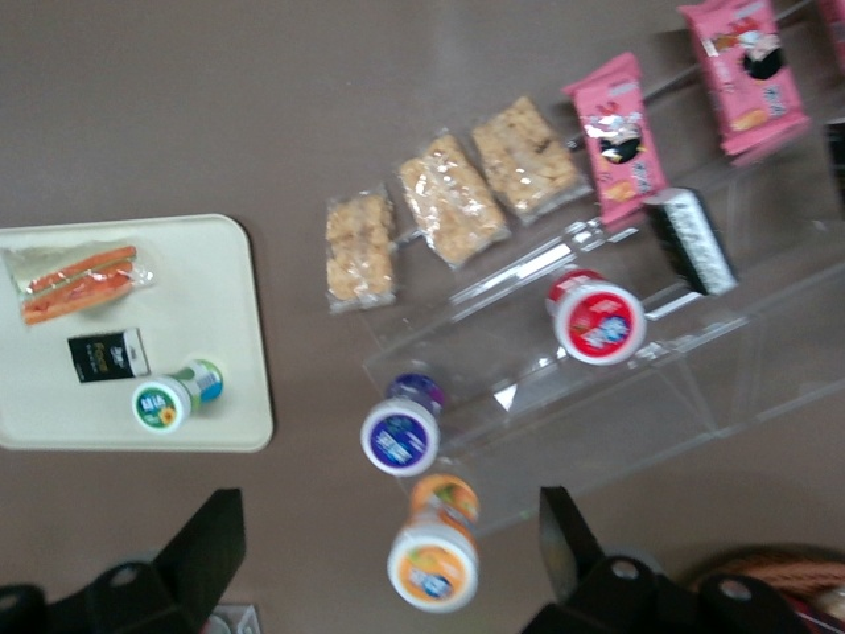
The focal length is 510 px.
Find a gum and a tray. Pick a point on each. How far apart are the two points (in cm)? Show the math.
Gum: pixel (167, 402), depth ≈ 49.4 cm
Tray: pixel (197, 279), depth ≈ 55.2 cm
Offset across the image ≈ 12.4 cm
Depth offset = 55.2 - 49.4 = 5.8 cm
Total distance = √(offset across the image² + depth offset²) = √(12.4² + 5.8²) = 13.7 cm
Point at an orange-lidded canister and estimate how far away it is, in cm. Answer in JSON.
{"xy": [433, 562], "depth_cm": 32.0}
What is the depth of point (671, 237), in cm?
34.9
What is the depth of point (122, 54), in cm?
51.4
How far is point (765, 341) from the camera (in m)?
0.49
